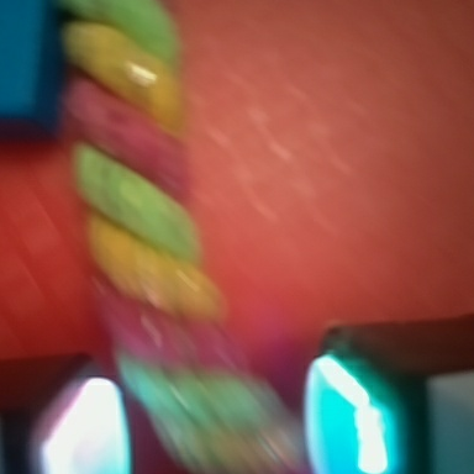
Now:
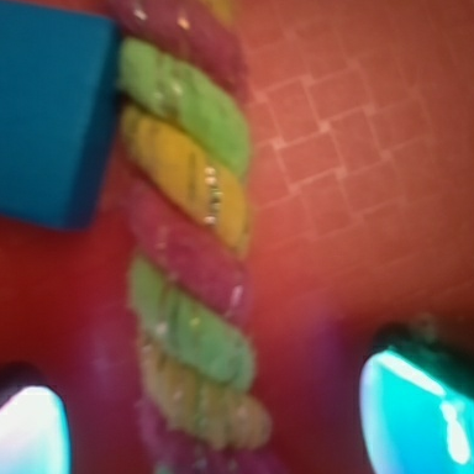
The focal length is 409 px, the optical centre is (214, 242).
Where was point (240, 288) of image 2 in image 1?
moved
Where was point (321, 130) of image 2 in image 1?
moved
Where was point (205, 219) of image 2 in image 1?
moved
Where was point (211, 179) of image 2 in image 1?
moved
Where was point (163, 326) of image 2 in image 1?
moved
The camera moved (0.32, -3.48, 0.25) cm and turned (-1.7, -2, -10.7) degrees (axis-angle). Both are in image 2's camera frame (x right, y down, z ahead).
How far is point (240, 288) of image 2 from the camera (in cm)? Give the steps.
Match in image 1: it moved, so can't triangulate
Depth by eye ≈ 7.4 cm
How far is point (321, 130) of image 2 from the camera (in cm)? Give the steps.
Match in image 1: it moved, so can't triangulate
Depth by eye ≈ 7.9 cm
